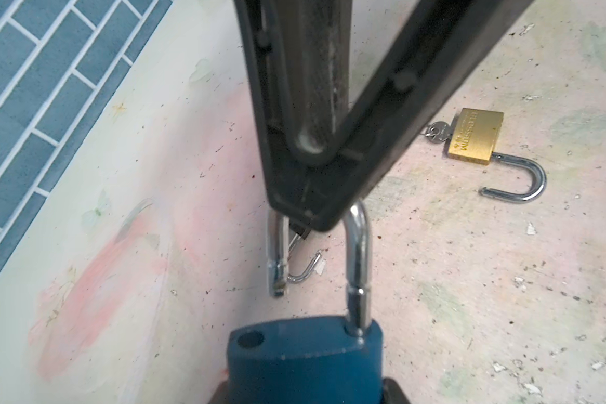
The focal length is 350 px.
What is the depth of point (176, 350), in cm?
28.1
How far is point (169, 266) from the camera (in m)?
0.321
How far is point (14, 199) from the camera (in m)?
0.462
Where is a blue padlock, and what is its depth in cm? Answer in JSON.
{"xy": [303, 364], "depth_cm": 7.7}
